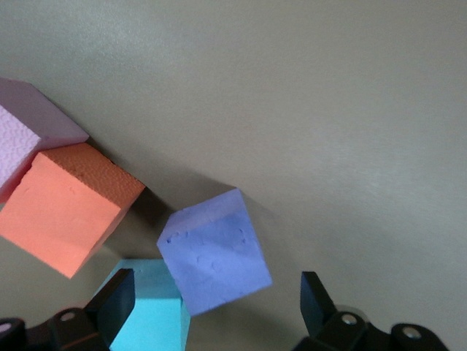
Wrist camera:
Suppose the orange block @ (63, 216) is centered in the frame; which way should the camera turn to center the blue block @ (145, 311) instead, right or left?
right
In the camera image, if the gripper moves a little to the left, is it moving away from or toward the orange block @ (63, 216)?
toward
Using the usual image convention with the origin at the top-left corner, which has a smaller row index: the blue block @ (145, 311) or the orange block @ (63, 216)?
the orange block
